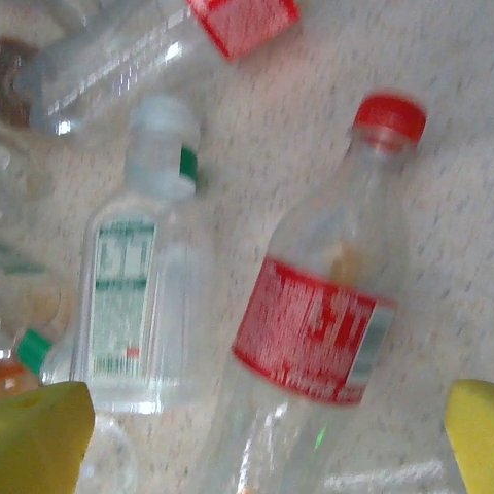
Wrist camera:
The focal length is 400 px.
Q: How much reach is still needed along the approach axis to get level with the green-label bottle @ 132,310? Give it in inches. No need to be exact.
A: The green-label bottle @ 132,310: 3 in.
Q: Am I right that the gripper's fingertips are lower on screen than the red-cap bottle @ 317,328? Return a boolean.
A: True.
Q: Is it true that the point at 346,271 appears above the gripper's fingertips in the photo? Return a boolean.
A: True.
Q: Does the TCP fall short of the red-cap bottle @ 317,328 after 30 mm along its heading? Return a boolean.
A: true
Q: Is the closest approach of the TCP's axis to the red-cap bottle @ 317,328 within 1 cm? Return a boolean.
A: false
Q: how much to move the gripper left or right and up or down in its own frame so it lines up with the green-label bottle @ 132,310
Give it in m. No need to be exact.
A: Shift 0.06 m left and 0.03 m down.
